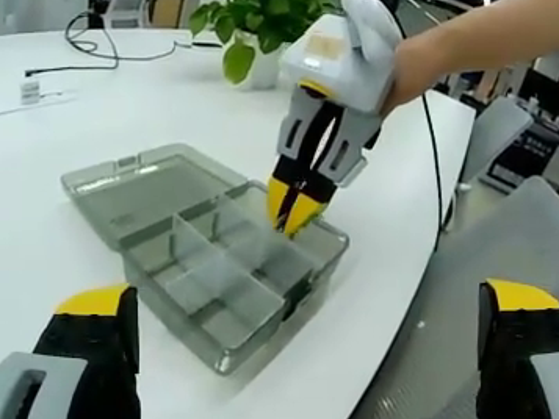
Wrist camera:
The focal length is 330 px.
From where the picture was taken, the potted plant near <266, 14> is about 24.2 inches away.
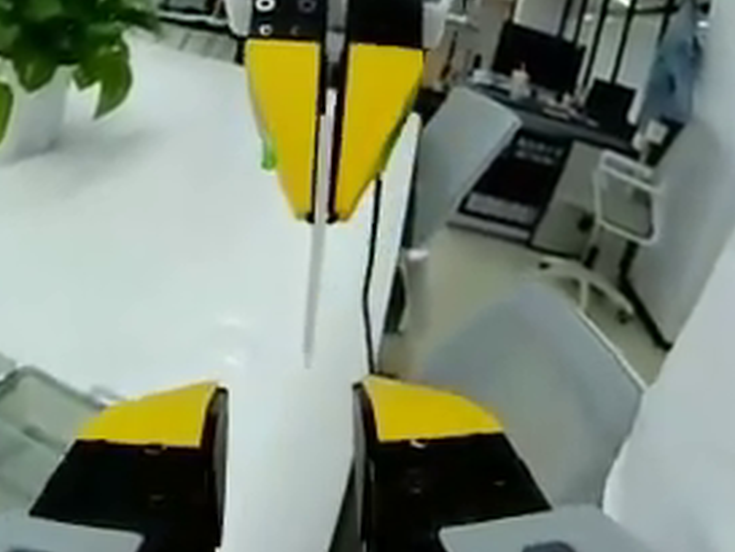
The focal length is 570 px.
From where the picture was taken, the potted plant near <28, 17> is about 20.4 inches away.
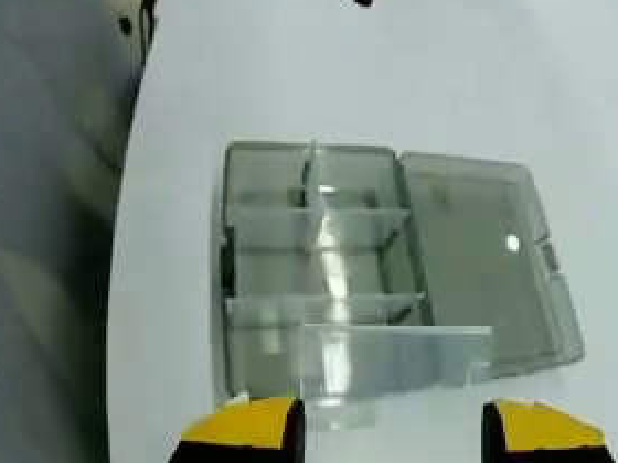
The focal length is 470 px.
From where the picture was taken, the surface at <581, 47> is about 20.0 inches away.
